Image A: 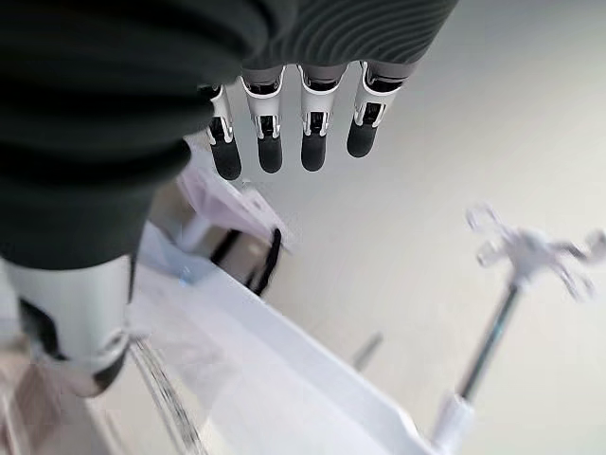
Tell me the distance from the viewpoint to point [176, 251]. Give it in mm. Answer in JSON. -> {"value_mm": 486}
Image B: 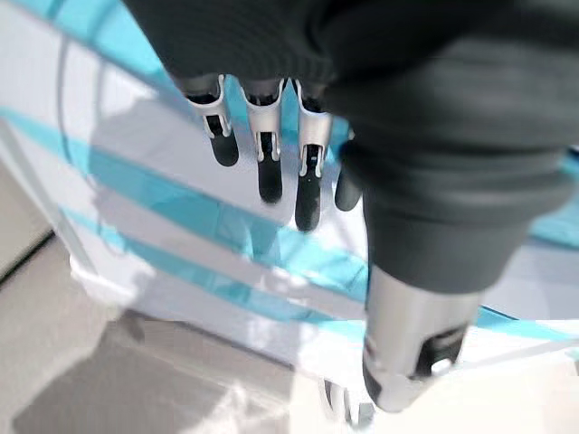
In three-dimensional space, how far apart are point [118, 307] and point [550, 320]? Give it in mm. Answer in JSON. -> {"value_mm": 678}
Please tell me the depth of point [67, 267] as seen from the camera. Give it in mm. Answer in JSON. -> {"value_mm": 615}
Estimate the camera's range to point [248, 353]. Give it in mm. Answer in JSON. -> {"value_mm": 635}
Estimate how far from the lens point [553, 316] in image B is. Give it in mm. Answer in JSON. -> {"value_mm": 214}
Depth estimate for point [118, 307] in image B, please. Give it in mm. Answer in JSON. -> {"value_mm": 599}
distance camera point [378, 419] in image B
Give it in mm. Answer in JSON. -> {"value_mm": 553}
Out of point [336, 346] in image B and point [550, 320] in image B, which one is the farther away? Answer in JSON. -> {"value": "point [336, 346] in image B"}
